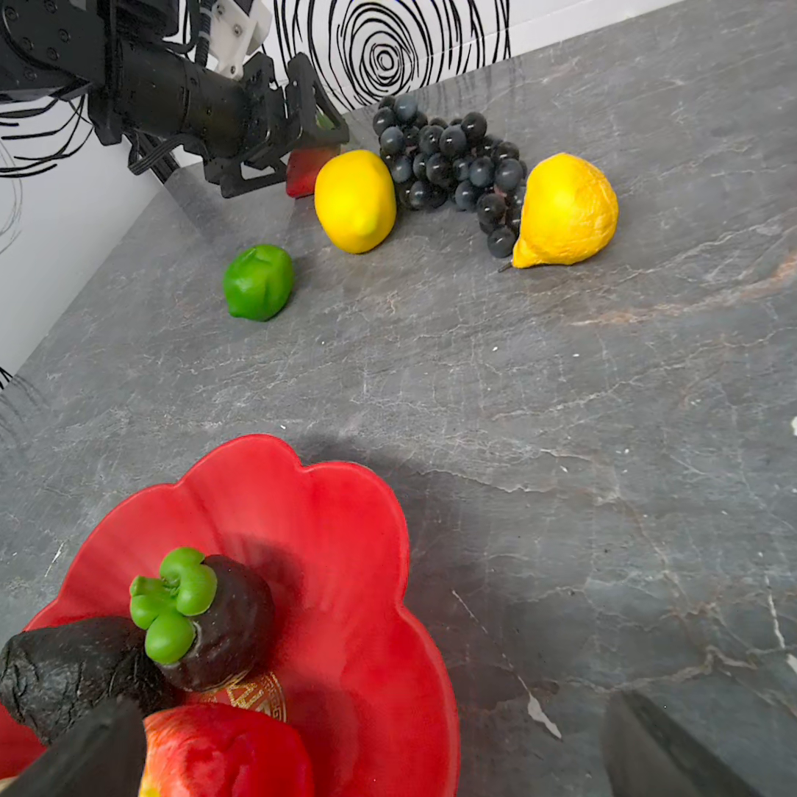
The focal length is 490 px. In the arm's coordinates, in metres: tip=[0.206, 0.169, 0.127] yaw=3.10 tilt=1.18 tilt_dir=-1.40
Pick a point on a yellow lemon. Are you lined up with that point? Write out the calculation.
Yellow lemon: pixel (571, 200)
Going straight down, the gripper lands at: (515, 781)
Offset right in the image ≈ 0.085 m
Offset up in the image ≈ 0.238 m
Image right, in the arm's axes = (cos(yaw), sin(yaw)) = (cos(3.10), sin(3.10)) = (-0.999, 0.042)
Image up, in the arm's axes = (-sin(yaw), cos(yaw)) = (-0.042, -0.999)
Move = offset right × image right + offset up × image up = 0.085 × (-0.999, 0.042) + 0.238 × (-0.042, -0.999) = (-0.095, -0.234) m
Goal = tip + move = (0.206, 0.169) + (-0.095, -0.234) = (0.111, -0.065) m
Distance to move = √((-0.095)² + (-0.234)²) = 0.253 m
Lined up (within 0.02 m)? 0.253 ≥ 0.02, so no
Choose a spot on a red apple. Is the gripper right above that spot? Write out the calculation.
Red apple: pixel (228, 779)
Going straight down, the gripper lands at: (515, 781)
Offset right in the image ≈ -0.083 m
Offset up in the image ≈ 0.000 m
Image right, in the arm's axes = (cos(yaw), sin(yaw)) = (cos(3.10), sin(3.10)) = (-0.999, 0.042)
Image up, in the arm's axes = (-sin(yaw), cos(yaw)) = (-0.042, -0.999)
Move = offset right × image right + offset up × image up = -0.083 × (-0.999, 0.042) + 0.000 × (-0.042, -0.999) = (0.083, -0.003) m
Goal = tip + move = (0.206, 0.169) + (0.083, -0.003) = (0.289, 0.166) m
Distance to move = √(0.083² + (-0.003)²) = 0.083 m
Lined up (within 0.02 m)? 0.083 ≥ 0.02, so no
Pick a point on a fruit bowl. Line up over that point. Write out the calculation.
Fruit bowl: pixel (306, 522)
Going straight down, the gripper lands at: (515, 781)
Offset right in the image ≈ -0.082 m
Offset up in the image ≈ 0.107 m
Image right, in the arm's axes = (cos(yaw), sin(yaw)) = (cos(3.10), sin(3.10)) = (-0.999, 0.042)
Image up, in the arm's axes = (-sin(yaw), cos(yaw)) = (-0.042, -0.999)
Move = offset right × image right + offset up × image up = -0.082 × (-0.999, 0.042) + 0.107 × (-0.042, -0.999) = (0.077, -0.110) m
Goal = tip + move = (0.206, 0.169) + (0.077, -0.110) = (0.283, 0.059) m
Distance to move = √(0.077² + (-0.110)²) = 0.134 m
Lined up before moving (within 0.02 m)? 0.134 ≥ 0.02, so no
